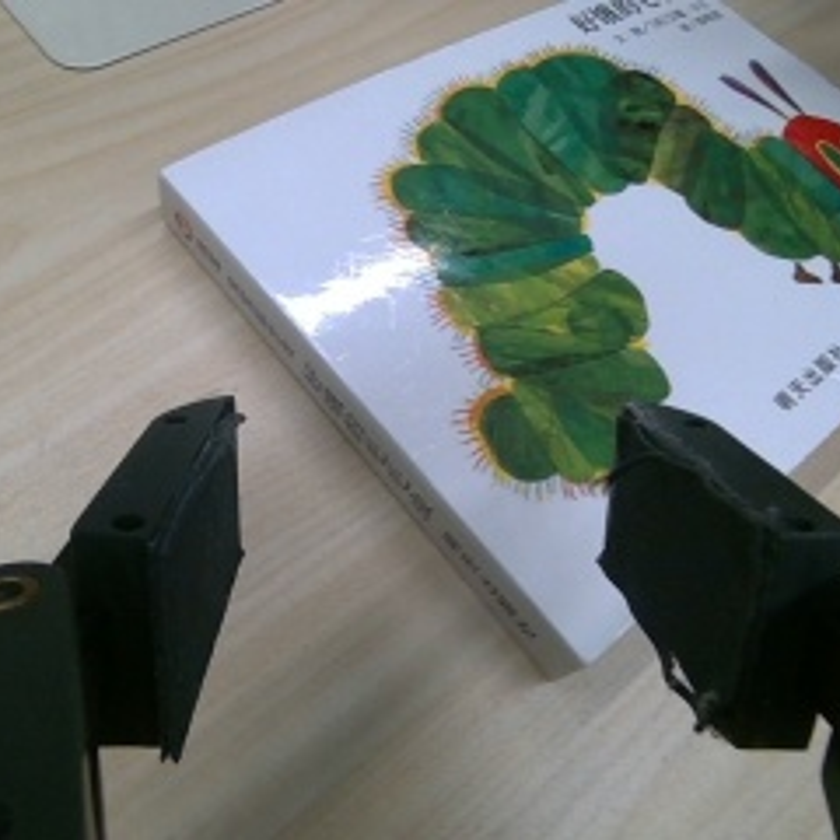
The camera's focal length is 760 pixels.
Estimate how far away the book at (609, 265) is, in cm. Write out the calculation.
Real size ≈ 12.8 cm
Edges: (416, 59), (797, 466)
Size in the image = √((797 − 416)² + (466 − 59)²) = 558 px
Distance from the camera = focal length × real size ÷ size in the image = 760 × 12.8 ÷ 558 = 17.4 cm
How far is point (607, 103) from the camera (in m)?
0.191
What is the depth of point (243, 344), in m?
0.162
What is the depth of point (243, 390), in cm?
15.7
